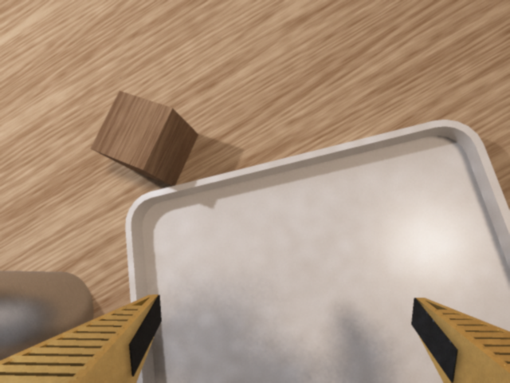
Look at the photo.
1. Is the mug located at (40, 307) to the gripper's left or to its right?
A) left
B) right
A
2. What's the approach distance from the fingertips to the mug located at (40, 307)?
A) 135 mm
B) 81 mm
B
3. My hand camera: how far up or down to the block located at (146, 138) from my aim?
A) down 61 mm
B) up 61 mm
B
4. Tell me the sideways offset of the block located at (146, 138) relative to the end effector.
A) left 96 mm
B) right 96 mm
A
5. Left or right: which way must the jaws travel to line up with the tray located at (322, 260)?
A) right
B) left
A
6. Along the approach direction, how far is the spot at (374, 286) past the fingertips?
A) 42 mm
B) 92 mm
B
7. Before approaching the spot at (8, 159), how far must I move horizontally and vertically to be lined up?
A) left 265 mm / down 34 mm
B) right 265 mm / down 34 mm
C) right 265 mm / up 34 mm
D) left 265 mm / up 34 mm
D
